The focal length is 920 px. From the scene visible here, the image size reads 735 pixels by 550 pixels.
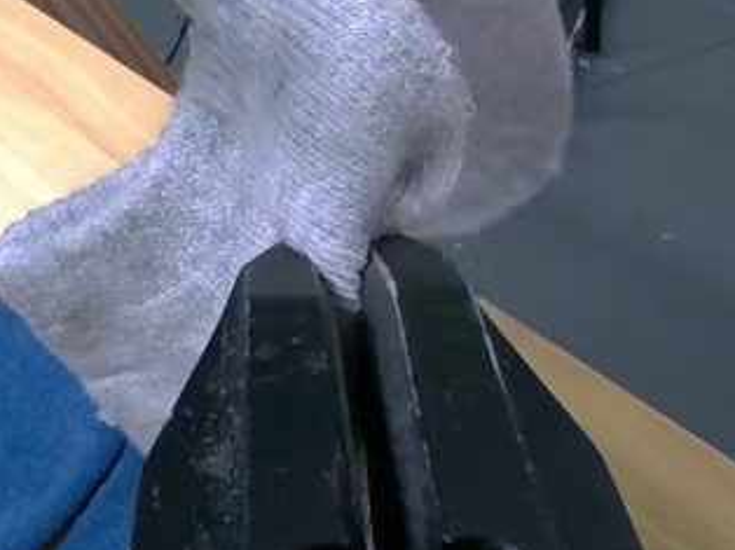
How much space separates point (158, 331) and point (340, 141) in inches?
1.87

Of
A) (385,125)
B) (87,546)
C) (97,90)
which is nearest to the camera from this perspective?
(385,125)

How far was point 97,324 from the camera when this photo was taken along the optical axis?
0.415 ft

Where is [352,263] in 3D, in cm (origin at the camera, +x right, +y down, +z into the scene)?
(-0.2, -0.1, 9.2)

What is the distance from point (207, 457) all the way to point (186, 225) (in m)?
0.051

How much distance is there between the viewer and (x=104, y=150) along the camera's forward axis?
34.8 centimetres

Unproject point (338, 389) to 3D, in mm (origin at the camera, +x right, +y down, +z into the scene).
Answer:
(-2, 8, 71)

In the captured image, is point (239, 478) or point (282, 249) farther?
point (282, 249)

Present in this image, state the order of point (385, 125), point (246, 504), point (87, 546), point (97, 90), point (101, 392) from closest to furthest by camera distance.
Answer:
point (246, 504) → point (385, 125) → point (101, 392) → point (87, 546) → point (97, 90)

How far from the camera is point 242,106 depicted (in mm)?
103

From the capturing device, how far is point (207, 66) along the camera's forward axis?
10.5cm

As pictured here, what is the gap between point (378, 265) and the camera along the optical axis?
0.089m

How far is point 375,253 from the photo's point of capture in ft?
0.299

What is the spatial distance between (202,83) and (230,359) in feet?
0.142

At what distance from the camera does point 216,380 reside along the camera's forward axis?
75mm

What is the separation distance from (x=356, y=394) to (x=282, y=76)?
0.034m

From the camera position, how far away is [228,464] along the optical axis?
0.217 ft

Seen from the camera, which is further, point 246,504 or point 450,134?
point 450,134

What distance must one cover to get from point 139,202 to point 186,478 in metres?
0.055

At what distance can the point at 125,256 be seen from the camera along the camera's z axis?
11.9 cm

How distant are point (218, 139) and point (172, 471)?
49 mm

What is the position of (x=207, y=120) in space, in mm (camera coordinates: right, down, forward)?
(-19, -18, 107)
